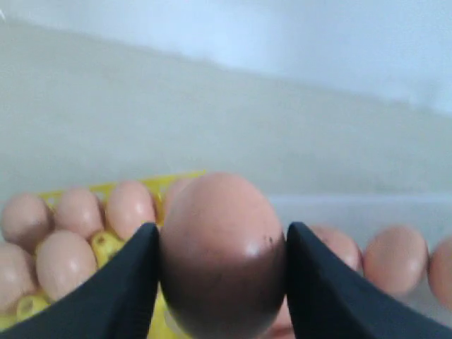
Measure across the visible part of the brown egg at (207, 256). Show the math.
Actual size: about 3.7 cm
Edge pixels: (160, 256), (284, 256)
Size in pixels = 284 - 160 = 124 px
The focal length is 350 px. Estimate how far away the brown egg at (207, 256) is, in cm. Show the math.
Depth = focal length * actual size / size in pixels = 350 * 3.7 / 124 = 10.4 cm
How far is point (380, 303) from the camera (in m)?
0.07
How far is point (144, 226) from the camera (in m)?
0.11
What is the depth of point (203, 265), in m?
0.10
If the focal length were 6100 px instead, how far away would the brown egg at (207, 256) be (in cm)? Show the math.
Depth = focal length * actual size / size in pixels = 6100 * 3.7 / 124 = 182.0 cm
